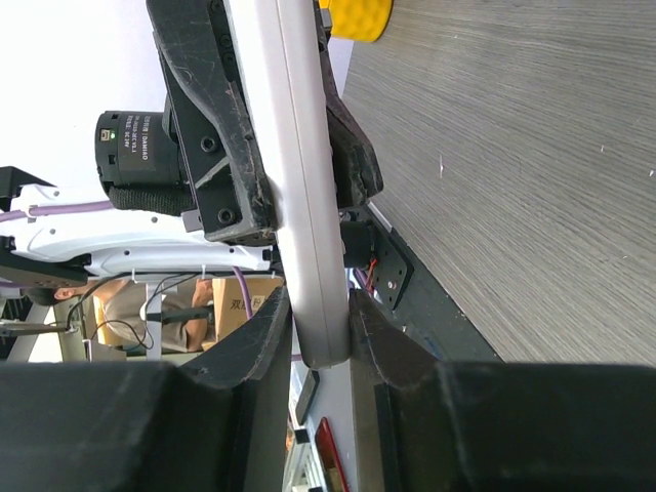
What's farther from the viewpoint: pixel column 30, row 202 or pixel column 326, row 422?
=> Pixel column 326, row 422.
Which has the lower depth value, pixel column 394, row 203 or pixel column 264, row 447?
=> Pixel column 264, row 447.
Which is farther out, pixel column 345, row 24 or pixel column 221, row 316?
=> Pixel column 221, row 316.
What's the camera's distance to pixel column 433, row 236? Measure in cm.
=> 41.9 cm.
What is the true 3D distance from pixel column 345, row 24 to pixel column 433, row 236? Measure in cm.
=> 29.3 cm.
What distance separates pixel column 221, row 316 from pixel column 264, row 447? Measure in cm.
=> 92.7 cm.
